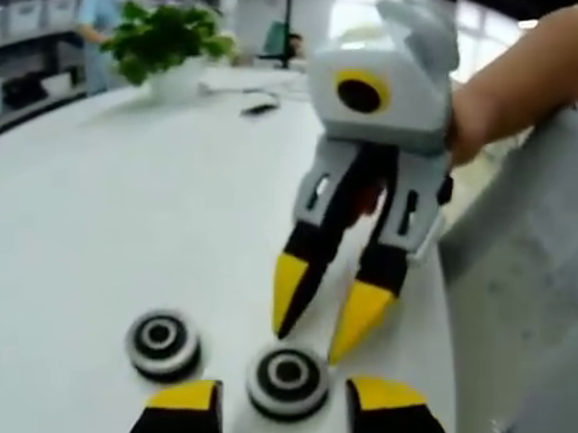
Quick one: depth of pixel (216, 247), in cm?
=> It's 24.0 centimetres away.
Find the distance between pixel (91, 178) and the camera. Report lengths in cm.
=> Estimated at 33.8 centimetres.
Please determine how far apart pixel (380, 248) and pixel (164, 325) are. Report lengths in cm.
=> My estimate is 12.4 centimetres.
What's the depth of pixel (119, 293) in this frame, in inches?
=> About 7.3 inches.
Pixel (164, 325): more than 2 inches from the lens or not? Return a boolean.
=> True
